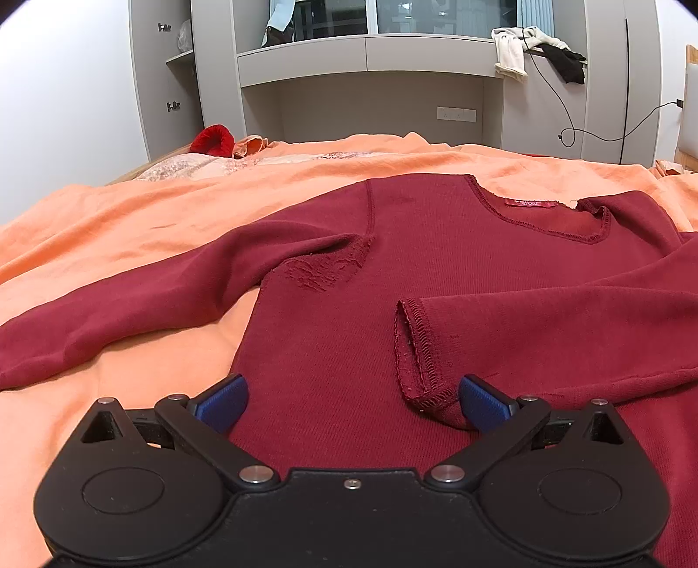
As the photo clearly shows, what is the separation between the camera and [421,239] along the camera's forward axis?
252 millimetres

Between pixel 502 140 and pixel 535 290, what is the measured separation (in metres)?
1.580

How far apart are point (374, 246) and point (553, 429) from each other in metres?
0.196

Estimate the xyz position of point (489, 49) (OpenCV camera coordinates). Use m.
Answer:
(0.635, -1.204, 1.126)

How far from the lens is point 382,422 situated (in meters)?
0.132

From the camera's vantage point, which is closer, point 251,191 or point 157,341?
point 157,341

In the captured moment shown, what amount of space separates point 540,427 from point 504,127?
1.700 metres

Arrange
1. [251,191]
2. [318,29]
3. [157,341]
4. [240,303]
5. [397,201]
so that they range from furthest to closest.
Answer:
1. [318,29]
2. [251,191]
3. [397,201]
4. [240,303]
5. [157,341]

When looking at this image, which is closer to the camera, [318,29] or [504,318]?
[504,318]

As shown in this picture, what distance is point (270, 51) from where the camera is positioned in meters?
1.282

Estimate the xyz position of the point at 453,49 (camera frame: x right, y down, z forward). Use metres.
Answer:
(0.461, -1.196, 1.172)

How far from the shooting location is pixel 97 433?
6.8 centimetres

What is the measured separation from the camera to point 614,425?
6.8cm

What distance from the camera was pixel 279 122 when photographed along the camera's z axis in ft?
6.269

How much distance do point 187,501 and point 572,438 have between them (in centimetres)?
9.3

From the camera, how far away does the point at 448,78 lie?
1657 mm

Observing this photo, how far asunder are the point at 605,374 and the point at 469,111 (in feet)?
7.001

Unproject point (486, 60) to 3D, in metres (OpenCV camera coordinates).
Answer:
(0.623, -1.151, 1.170)

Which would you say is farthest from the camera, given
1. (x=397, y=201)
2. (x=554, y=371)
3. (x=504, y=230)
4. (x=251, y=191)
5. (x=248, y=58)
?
(x=248, y=58)

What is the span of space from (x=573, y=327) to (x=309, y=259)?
0.182 m

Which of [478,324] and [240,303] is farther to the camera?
[240,303]

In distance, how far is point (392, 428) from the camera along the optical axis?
0.427ft

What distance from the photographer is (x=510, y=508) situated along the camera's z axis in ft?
0.160
